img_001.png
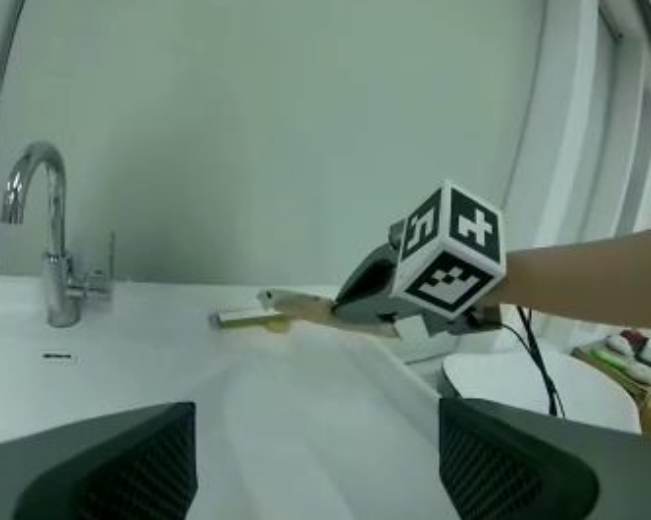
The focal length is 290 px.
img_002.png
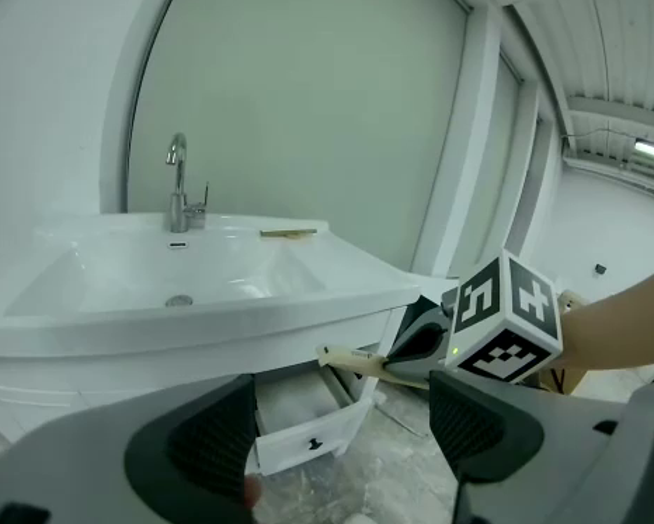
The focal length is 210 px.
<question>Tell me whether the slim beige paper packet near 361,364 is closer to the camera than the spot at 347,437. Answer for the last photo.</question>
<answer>Yes.</answer>
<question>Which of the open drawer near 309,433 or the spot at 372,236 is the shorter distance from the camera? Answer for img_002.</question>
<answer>open drawer near 309,433</answer>
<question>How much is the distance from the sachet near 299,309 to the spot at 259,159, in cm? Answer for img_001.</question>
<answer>40.4</answer>
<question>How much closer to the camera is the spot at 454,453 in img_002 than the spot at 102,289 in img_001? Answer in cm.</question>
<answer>31.1</answer>
